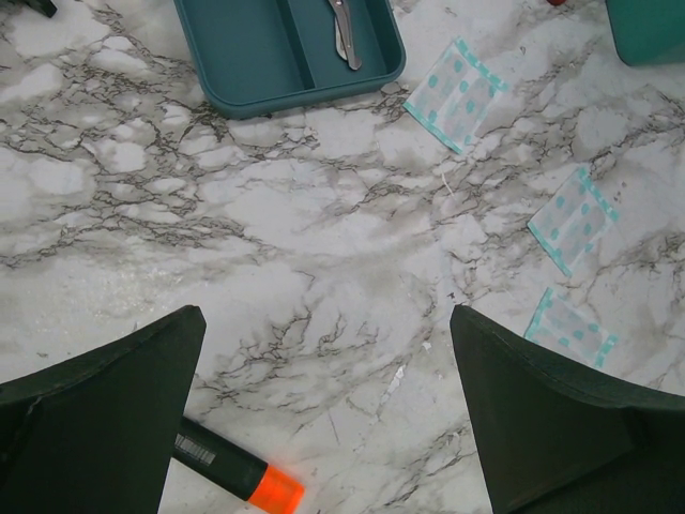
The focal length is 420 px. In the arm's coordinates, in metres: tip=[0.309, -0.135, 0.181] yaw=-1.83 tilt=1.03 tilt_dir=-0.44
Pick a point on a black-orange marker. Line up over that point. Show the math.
Black-orange marker: at (239, 471)
Spot straight below the gripper: (272, 316)
Offset right in the image: about -0.021 m
Offset up in the image: about -0.103 m
Image right, in the arm's axes = (cos(yaw), sin(yaw)) = (cos(-1.83), sin(-1.83)) = (-0.256, -0.967)
Image up, in the arm's axes = (-sin(yaw), cos(yaw)) = (0.967, -0.256)
Move = offset right * image right + offset up * image up = -0.021 * (-0.256, -0.967) + (-0.103) * (0.967, -0.256) = (-0.094, 0.047) m
Goal = tip + move = (0.309, -0.135) + (-0.094, 0.047) = (0.215, -0.088) m
Distance to move = sqrt((-0.094)^2 + 0.047^2) = 0.105 m
Lined up before moving (within 0.02 m)? 0.105 >= 0.02, so no
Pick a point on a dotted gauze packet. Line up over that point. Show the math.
Dotted gauze packet: at (453, 99)
Spot straight below the gripper: (272, 316)
Offset right in the image: about 0.152 m
Offset up in the image: about 0.187 m
Image right, in the arm's axes = (cos(yaw), sin(yaw)) = (cos(-1.83), sin(-1.83)) = (-0.256, -0.967)
Image up, in the arm's axes = (-sin(yaw), cos(yaw)) = (0.967, -0.256)
Move = offset right * image right + offset up * image up = 0.152 * (-0.256, -0.967) + 0.187 * (0.967, -0.256) = (0.142, -0.195) m
Goal = tip + move = (0.309, -0.135) + (0.142, -0.195) = (0.451, -0.330) m
Distance to move = sqrt(0.142^2 + (-0.195)^2) = 0.241 m
Lined up before moving (within 0.02 m)? 0.241 >= 0.02, so no
